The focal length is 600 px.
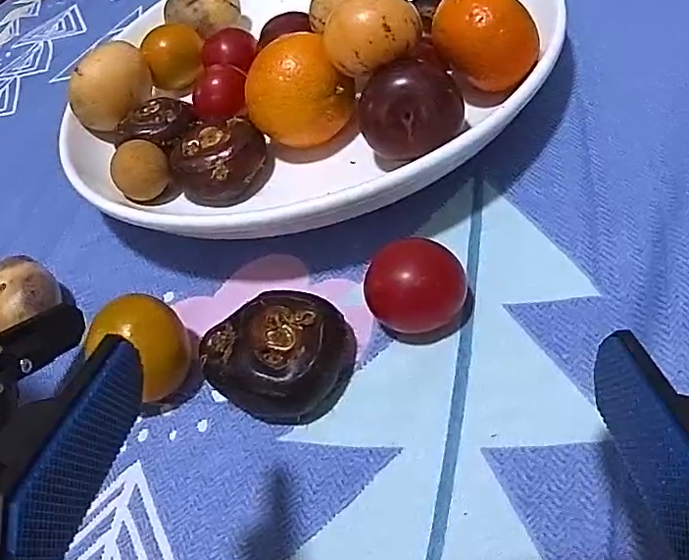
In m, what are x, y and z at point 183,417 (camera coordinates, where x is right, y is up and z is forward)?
(-0.056, -0.049, 0.204)

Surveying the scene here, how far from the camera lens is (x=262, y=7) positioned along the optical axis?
35.5cm

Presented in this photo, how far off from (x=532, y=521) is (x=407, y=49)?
0.164 metres

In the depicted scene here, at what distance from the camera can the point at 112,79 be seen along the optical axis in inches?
10.54

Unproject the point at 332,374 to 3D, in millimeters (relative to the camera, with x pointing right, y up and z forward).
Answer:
(-4, -29, 186)

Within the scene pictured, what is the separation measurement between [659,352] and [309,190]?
0.147m

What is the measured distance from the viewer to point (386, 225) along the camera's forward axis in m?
0.231

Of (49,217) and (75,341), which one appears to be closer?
(75,341)

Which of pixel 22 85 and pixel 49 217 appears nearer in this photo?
pixel 49 217

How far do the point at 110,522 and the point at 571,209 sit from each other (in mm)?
197

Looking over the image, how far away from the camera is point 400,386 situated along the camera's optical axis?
18.9 cm

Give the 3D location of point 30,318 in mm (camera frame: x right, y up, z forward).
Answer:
(-116, -18, 204)

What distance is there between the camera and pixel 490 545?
151mm

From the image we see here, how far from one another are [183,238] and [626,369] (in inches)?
7.91

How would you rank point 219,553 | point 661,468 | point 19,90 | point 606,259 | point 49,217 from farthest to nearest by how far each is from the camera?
point 19,90 → point 49,217 → point 606,259 → point 219,553 → point 661,468

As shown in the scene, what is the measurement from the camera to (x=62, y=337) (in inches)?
8.19

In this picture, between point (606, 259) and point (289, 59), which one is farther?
point (289, 59)

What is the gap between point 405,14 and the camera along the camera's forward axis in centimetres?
20.4

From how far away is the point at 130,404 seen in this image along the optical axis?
0.366 ft

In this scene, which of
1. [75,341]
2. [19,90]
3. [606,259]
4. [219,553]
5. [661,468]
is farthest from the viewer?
[19,90]

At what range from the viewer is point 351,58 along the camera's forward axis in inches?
8.28

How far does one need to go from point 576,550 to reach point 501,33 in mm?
182

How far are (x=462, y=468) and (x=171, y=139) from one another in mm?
189
